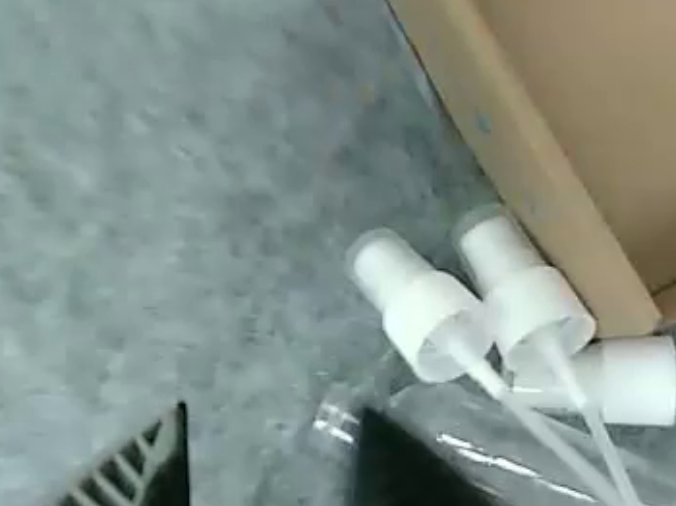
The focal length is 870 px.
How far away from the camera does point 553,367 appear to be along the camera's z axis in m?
0.22

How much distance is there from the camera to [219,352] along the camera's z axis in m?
0.23

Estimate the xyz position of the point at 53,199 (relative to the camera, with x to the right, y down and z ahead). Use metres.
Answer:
(-0.077, -0.014, 0.234)

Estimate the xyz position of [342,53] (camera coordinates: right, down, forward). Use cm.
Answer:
(0.1, -5.2, 23.7)

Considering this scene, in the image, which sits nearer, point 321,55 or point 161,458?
point 161,458

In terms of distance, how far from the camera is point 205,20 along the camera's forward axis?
0.24m

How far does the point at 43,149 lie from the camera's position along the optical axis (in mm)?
236

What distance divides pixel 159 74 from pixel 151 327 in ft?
0.22

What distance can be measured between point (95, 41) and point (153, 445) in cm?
15.0

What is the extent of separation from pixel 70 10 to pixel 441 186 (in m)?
0.11

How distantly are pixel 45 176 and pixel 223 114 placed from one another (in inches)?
2.01

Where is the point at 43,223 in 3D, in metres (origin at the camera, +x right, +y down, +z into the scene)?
(-0.080, -0.008, 0.234)

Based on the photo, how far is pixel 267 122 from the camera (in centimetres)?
23.5

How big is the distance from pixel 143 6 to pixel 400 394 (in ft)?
0.41

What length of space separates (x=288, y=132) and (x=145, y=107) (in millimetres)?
39

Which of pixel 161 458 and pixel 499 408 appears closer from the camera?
pixel 161 458

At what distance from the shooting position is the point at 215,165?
0.767 ft

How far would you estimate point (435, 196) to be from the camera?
23.2cm

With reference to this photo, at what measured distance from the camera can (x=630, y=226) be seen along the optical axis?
9.25 inches

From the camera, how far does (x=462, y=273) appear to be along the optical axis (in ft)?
0.76
